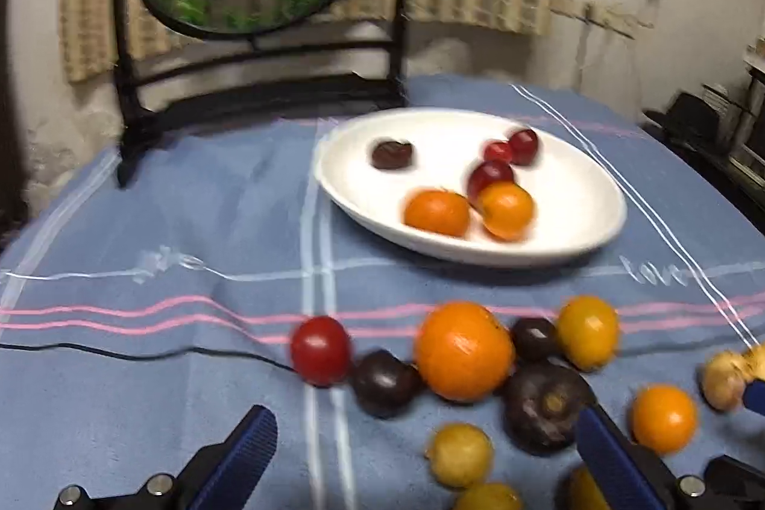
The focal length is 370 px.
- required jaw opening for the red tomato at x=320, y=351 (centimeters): 3.0
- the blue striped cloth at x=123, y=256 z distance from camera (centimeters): 21.7
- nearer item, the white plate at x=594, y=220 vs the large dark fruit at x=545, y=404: large dark fruit
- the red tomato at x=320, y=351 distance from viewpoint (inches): 6.3
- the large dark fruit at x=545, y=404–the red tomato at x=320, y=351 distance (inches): 4.1
